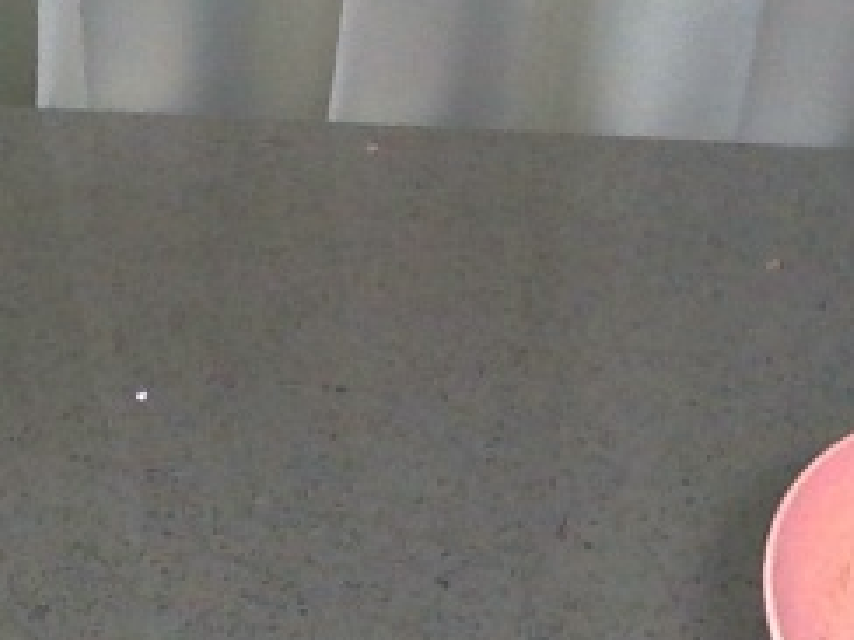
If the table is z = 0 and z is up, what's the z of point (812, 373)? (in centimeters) ~0.0 cm
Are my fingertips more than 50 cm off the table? no
